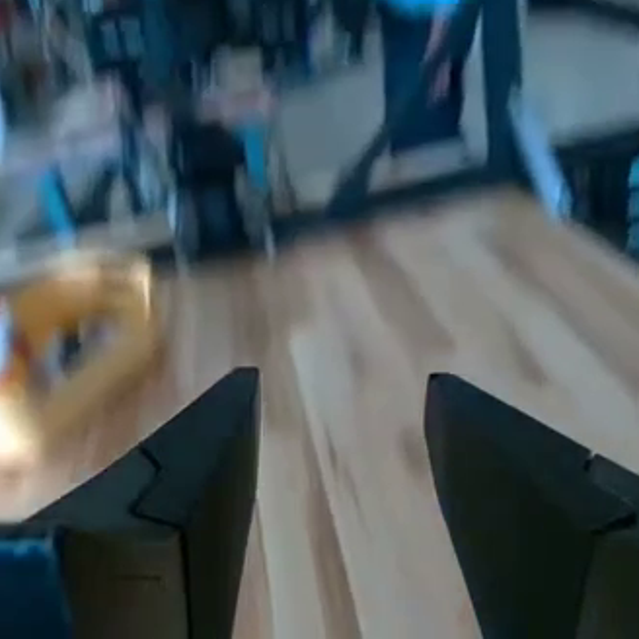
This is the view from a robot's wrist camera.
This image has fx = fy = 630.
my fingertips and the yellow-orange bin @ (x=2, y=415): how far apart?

About 43.1 cm straight-line.

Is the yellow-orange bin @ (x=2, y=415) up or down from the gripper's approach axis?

The gripper should go down.

